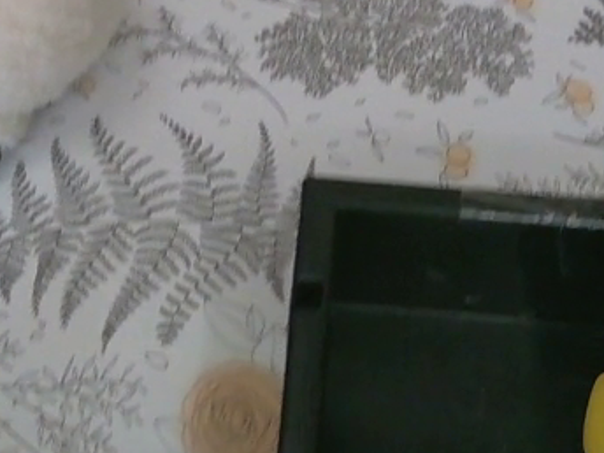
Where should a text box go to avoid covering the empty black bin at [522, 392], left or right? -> left
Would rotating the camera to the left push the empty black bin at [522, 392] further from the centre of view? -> yes
